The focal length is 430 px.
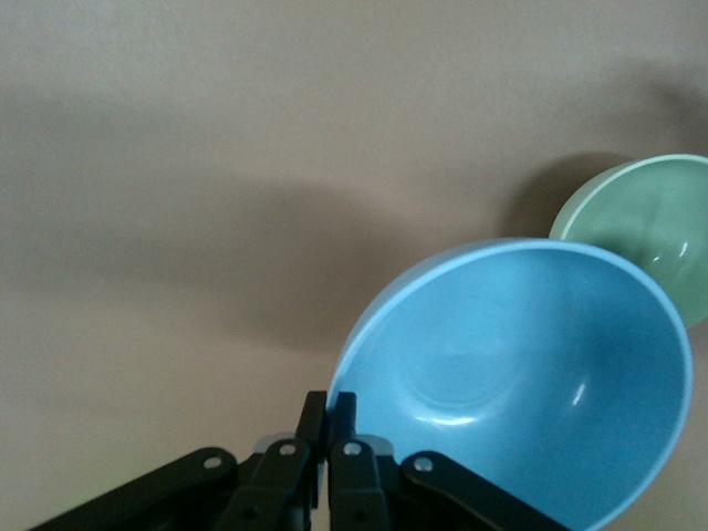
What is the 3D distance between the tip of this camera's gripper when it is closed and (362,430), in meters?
0.03

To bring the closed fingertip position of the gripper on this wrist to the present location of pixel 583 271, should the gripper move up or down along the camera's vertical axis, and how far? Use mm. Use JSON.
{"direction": "up", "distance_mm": 62}

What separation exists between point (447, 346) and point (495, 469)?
0.202ft

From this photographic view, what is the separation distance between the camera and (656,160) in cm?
25.6

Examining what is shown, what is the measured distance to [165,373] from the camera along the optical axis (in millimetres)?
378

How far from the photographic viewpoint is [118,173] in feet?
1.04

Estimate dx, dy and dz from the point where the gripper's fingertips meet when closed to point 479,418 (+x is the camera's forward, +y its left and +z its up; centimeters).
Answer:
(4.0, -6.9, -0.9)

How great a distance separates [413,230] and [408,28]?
5.51 inches

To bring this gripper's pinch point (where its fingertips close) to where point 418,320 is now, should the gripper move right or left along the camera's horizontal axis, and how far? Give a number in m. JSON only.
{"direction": "right", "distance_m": 0.037}

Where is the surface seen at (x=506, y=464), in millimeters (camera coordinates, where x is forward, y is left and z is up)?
(196, -68, -89)

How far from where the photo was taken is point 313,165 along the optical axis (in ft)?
1.04

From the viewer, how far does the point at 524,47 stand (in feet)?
0.95

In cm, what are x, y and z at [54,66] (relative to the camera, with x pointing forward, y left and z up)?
(29.3, 20.8, 14.0)

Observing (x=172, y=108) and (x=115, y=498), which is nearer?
(x=115, y=498)

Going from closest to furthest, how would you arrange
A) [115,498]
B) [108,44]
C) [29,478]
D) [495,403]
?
[115,498] < [495,403] < [108,44] < [29,478]

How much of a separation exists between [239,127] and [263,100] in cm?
2.6

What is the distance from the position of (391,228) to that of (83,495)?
16.09 inches

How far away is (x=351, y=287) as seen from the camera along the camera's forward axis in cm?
35.0

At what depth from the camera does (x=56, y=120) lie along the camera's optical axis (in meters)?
0.30

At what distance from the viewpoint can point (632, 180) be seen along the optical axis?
0.29 metres

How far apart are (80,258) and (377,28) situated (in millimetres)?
286

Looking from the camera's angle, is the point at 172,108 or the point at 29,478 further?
the point at 29,478

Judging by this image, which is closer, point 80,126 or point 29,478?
point 80,126

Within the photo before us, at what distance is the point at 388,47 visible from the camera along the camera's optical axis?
0.29 meters

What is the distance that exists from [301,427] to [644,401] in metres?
0.14

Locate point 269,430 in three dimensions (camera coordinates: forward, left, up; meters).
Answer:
(0.399, 0.082, -0.150)

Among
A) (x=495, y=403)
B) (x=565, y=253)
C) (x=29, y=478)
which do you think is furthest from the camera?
(x=29, y=478)
